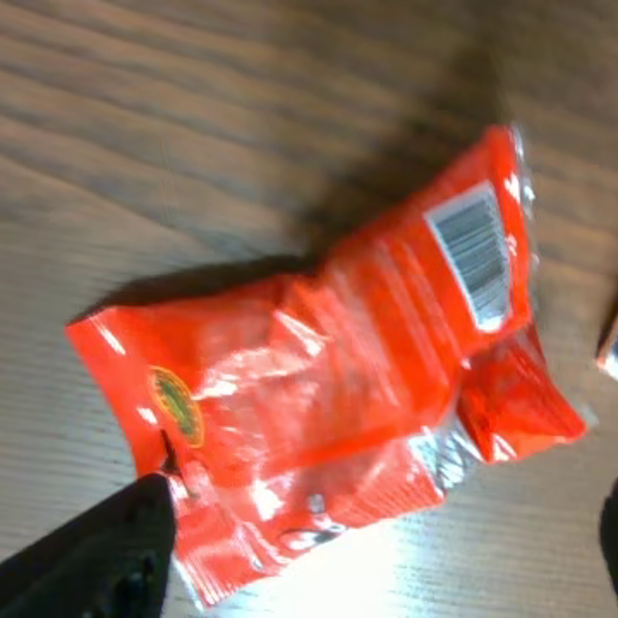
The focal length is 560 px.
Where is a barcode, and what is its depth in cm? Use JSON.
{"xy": [466, 222], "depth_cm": 15.4}
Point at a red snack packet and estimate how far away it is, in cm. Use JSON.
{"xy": [316, 393], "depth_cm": 16.0}
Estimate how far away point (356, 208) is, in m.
0.18
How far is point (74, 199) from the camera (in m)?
0.18
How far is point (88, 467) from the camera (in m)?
0.20
